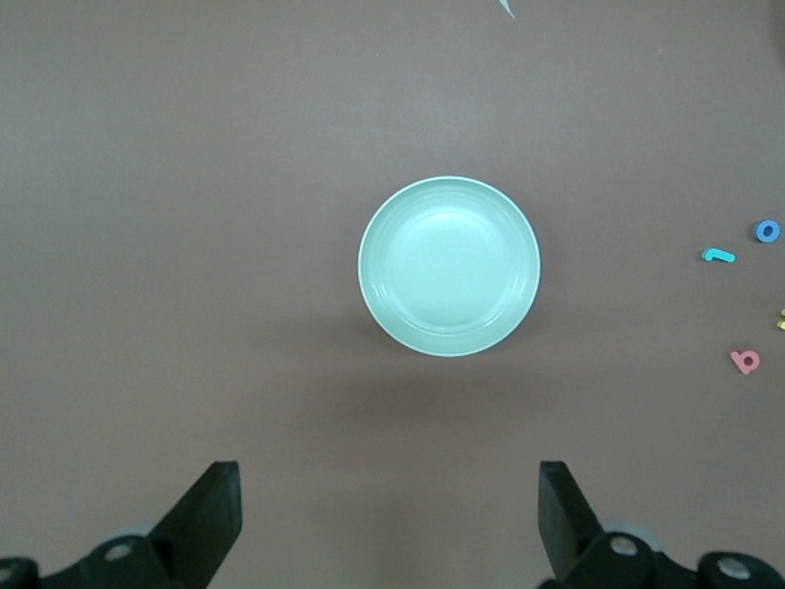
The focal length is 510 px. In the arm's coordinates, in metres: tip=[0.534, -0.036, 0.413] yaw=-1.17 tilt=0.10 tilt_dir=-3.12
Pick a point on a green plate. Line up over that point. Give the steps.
Green plate: pixel (449, 261)
Spot straight below the gripper: (426, 270)
Error right in the image ~ 0.026 m
Error up in the image ~ 0.010 m
Image right, in the arm's axes = (cos(yaw), sin(yaw)) = (cos(-1.17), sin(-1.17)) = (0.390, -0.921)
Image up, in the arm's axes = (-sin(yaw), cos(yaw)) = (0.921, 0.390)
Move = error right * image right + error up * image up = 0.026 * (0.390, -0.921) + 0.010 * (0.921, 0.390) = (0.019, -0.020) m
Goal = tip + move = (0.534, -0.036) + (0.019, -0.020) = (0.553, -0.056) m
Length of the move = sqrt(0.019**2 + (-0.020)**2) = 0.028 m
Lined up before moving (within 0.02 m)? 0.028 >= 0.02, so no
